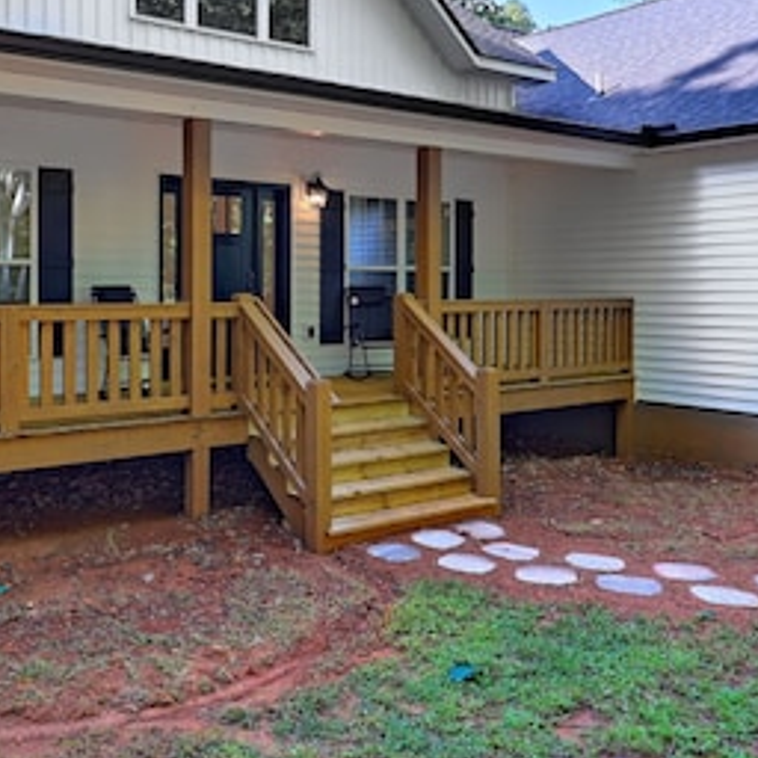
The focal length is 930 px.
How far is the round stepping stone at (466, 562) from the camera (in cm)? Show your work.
Endpoints: (437, 560), (496, 566)
True size ≈ 39.7 cm
Size in pixels = √((496 - 437)² + (566 - 560)²) = 59 px
Depth = focal length × true size / size in pixels = 930 × 39.7 / 59 = 625.8 cm
